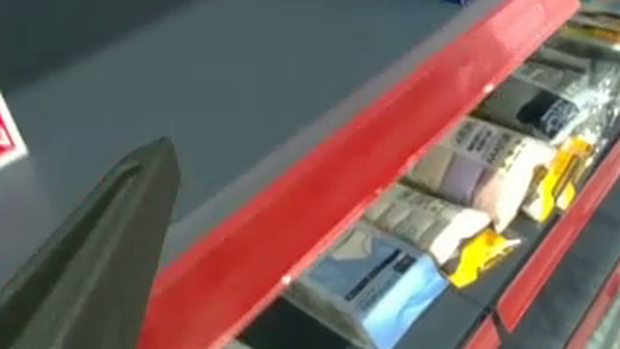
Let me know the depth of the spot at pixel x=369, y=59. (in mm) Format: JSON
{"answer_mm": 314}
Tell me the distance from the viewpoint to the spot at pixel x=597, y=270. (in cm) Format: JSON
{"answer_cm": 120.7}
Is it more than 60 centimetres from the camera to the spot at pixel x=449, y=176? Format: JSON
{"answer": true}
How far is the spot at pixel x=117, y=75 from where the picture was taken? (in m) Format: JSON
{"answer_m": 0.333}
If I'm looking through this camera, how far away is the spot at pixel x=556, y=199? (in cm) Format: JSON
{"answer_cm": 80.4}
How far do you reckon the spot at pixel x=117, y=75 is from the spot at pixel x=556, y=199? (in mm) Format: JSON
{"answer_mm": 632}
